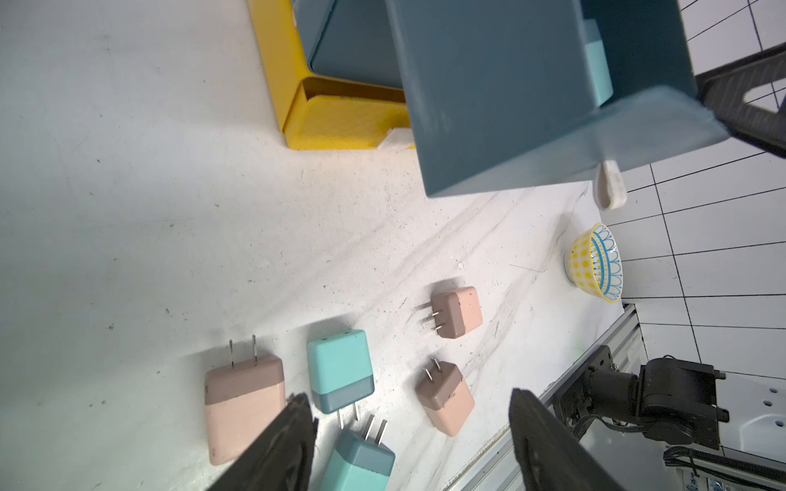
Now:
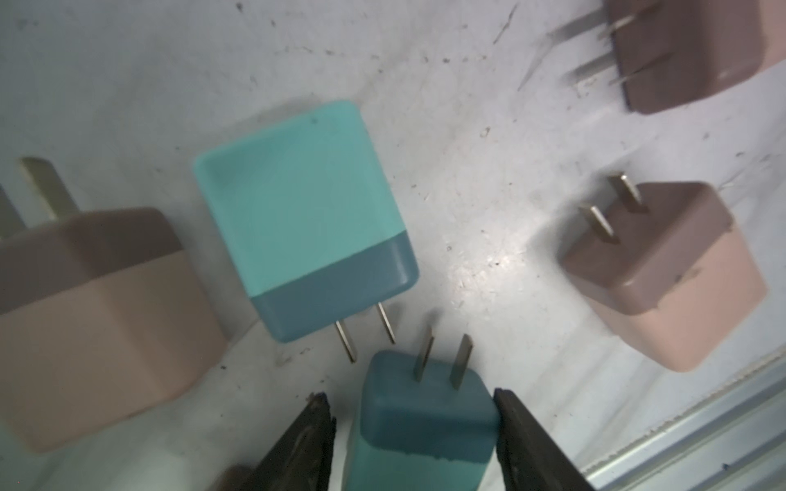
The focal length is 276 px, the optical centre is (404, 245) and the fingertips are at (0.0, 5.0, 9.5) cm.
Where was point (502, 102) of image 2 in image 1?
[400, 327]
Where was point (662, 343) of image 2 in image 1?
[446, 422]
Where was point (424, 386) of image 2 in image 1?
[369, 440]
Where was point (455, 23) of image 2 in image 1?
[389, 300]
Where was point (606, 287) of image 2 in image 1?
[429, 399]
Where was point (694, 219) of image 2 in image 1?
[452, 376]
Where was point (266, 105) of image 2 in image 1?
[323, 318]
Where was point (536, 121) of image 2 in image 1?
[410, 334]
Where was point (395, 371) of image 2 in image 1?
[359, 433]
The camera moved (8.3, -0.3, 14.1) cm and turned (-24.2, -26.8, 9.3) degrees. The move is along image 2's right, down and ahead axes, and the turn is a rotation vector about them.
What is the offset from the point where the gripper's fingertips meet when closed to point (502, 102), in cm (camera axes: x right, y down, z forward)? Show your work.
In image 1: (400, 327)
Lens distortion: small, but non-square pixels can throw off triangulation
Depth by eye ≈ 8.6 cm
Right of the camera ≈ 3.1 cm
Down from the camera ≈ -4.2 cm
From the fingertips = (right, down, depth) - fingertips = (3.1, -4.2, 8.6) - (0.0, 5.0, 9.5) = (3.1, -9.2, -0.9) cm
Between the fingers? no
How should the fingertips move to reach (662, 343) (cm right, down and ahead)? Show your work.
In image 1: (446, 422)
Lens distortion: small
Corrected for the turn = (446, 422) rotated by (24.2, 26.8, -9.3) degrees = (603, 285)
Disparity in x = 603 - 662 = -59 px
Pixels from centre = 603 - 404 = 199 px
Depth = (focal length · move right - pixels from centre · move ahead) / disparity = (276 · 8.3 - 199 · 14.1) / (-59) = (2290.8 - 2805.9) / (-59) = -515.1 / (-59) = 8.7 cm
Right of the camera ≈ 8.2 cm
Down from the camera ≈ 2.9 cm
From the fingertips = (right, down, depth) - fingertips = (8.2, 2.9, 8.7) - (0.0, 5.0, 9.5) = (8.2, -2.1, -0.8) cm
Between the fingers? no
